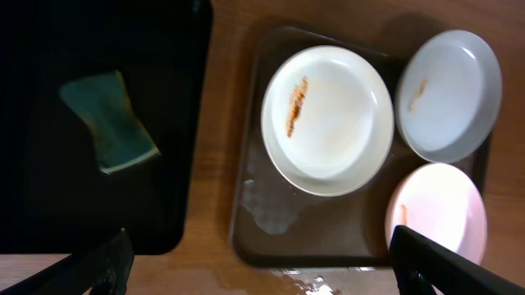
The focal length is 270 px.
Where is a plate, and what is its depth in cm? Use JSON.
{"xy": [329, 132], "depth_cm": 35.7}
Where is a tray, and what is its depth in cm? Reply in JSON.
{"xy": [298, 229], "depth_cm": 35.2}
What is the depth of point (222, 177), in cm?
32.0
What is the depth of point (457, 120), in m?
0.415
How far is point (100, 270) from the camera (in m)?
0.078
